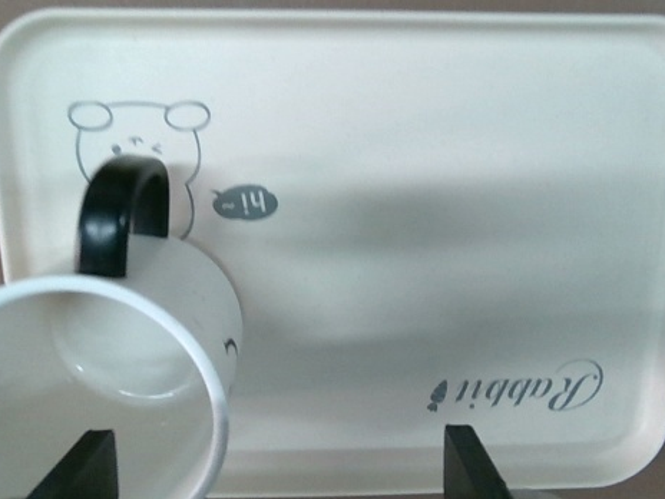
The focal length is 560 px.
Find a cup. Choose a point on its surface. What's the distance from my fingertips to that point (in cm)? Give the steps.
Where the fingertips would meet: at (283, 440), depth ≈ 16.4 cm
Cup: at (123, 346), depth ≈ 25.6 cm
Forward = object depth - fingertip depth = 25.6 - 16.4 = 9.2 cm
Right of the fingertips ≈ -7.9 cm
Down from the fingertips ≈ -0.9 cm
Distance = √(forward² + right² + down²) = √(9.2² + (-7.9)² + (-0.9)²) = 12.2 cm
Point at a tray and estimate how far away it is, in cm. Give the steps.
Pixel: (446, 205)
Edge pixels: (347, 493), (351, 11)
Apparent size = √((351 - 347)² + (493 - 11)²) = 482 px
True size ≈ 22.4 cm
Distance = focal length · true size / apparent size = 560 · 22.4 / 482 = 26.0 cm
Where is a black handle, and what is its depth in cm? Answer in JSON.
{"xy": [128, 198], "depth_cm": 17.7}
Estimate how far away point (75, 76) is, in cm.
23.1
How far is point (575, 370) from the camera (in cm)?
26.8
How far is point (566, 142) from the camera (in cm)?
24.4
